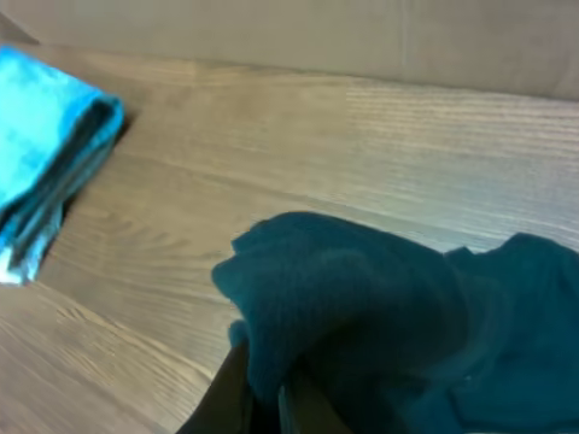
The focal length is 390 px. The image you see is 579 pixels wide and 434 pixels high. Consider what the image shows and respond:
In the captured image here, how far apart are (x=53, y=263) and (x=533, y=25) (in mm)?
604

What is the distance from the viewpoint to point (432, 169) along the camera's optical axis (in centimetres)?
41.2

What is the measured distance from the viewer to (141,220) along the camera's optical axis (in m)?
0.500

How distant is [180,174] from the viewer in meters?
0.507

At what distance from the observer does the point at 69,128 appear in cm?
47.6

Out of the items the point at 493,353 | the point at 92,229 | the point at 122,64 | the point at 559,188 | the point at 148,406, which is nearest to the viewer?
the point at 493,353

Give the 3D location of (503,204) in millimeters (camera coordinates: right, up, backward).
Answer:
(202, 12, -381)

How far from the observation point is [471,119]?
16.47 inches

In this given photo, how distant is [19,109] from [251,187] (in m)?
0.348

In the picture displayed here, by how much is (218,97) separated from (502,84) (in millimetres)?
338

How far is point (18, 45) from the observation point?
2.392 feet

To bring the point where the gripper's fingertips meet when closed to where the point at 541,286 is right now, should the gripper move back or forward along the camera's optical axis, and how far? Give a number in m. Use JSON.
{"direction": "forward", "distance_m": 0.252}

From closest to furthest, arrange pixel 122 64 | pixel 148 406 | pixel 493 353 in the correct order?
pixel 493 353 < pixel 148 406 < pixel 122 64

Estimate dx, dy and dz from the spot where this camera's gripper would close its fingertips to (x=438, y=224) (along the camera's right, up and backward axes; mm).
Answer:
(151, 27, -298)

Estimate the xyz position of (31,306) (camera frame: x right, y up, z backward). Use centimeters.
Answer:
(-34.8, -12.1, -50.4)

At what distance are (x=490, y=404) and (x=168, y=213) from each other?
391 millimetres

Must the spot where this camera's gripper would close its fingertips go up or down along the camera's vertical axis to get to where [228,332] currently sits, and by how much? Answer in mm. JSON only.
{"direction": "down", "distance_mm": 86}

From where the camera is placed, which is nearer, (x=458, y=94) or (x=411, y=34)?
(x=411, y=34)

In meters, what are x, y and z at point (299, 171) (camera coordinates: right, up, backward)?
(0.011, 0.053, -0.457)

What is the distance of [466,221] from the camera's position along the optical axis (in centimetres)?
38.6

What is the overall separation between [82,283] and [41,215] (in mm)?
107

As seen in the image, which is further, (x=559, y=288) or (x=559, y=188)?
(x=559, y=188)

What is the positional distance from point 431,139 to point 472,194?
74mm

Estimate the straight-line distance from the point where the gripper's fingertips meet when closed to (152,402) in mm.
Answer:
386

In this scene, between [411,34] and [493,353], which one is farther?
[411,34]

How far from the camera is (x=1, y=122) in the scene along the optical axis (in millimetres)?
508

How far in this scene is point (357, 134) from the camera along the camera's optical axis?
45.1 centimetres
